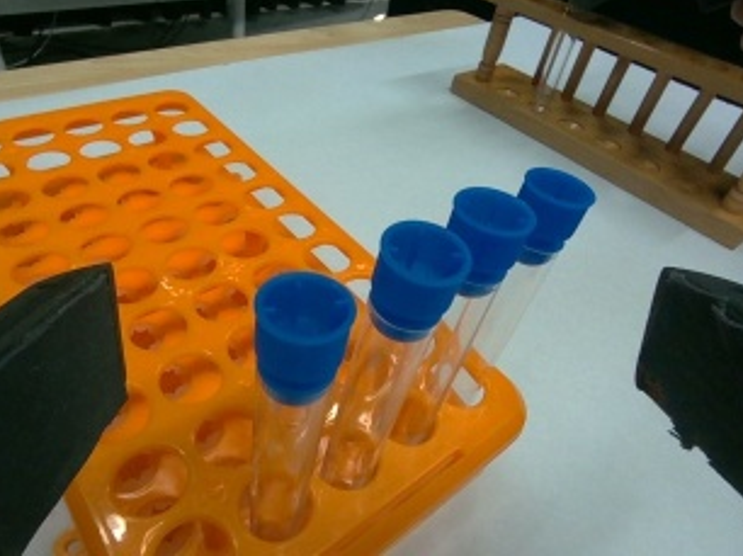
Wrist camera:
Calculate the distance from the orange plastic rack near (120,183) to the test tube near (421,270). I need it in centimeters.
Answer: ~17.0 cm
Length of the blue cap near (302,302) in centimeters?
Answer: ~2.1 cm
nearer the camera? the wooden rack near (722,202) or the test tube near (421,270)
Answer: The test tube
